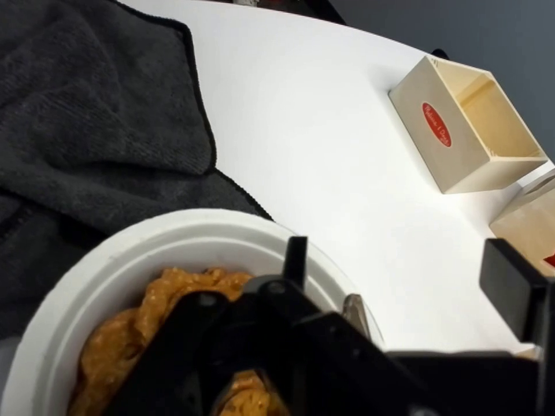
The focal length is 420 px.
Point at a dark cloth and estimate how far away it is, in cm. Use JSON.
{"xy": [80, 145], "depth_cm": 21.2}
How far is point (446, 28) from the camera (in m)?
1.660
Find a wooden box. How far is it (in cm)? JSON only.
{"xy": [481, 151], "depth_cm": 39.3}
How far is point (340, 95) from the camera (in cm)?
41.8
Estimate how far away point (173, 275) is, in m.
0.187
